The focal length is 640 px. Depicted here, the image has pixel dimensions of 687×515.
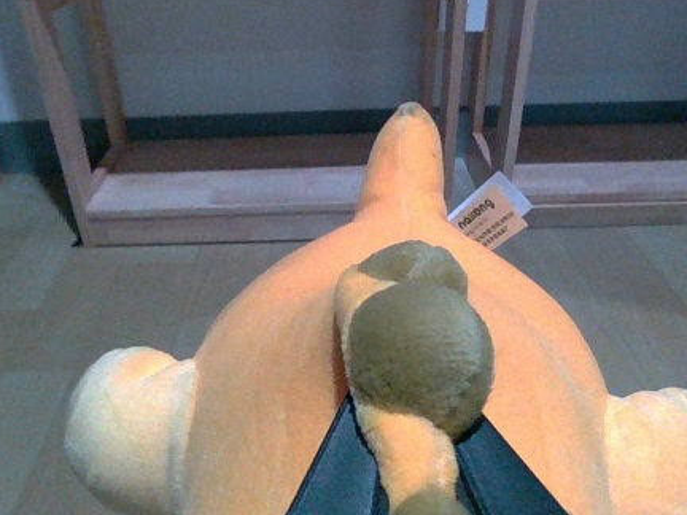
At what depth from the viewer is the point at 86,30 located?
3.889 ft

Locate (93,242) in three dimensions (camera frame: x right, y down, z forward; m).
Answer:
(-0.445, -0.027, 1.121)

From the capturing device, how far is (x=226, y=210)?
43.32 inches

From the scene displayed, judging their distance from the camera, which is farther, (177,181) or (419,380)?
(177,181)

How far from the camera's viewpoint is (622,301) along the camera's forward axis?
0.967m

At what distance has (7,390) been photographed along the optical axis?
825 mm

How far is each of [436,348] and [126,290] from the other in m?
0.977

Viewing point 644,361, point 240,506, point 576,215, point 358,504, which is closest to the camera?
point 358,504

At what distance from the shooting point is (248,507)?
3.97 inches

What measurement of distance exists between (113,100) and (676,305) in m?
1.095

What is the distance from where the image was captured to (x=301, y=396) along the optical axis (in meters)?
0.104

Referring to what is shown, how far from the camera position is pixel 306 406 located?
0.102 meters

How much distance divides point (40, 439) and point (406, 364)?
0.806 metres

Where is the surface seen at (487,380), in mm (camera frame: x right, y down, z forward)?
(17, 15, 77)

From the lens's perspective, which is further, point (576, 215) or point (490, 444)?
point (576, 215)

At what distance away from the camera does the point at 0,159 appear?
1317mm

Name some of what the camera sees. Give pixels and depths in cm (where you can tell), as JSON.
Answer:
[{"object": "orange-yellow plush animal", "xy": [279, 382], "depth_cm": 11.3}, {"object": "olive-brown tuft", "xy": [417, 344], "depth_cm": 7.6}, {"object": "white tag", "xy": [490, 218]}]

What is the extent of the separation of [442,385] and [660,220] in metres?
1.240
